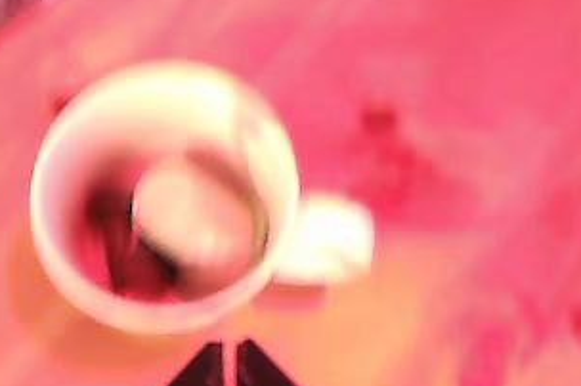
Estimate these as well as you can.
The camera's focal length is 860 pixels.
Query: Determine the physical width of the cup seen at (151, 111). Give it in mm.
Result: Roughly 84 mm.
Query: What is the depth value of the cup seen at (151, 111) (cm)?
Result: Roughly 29.1 cm.
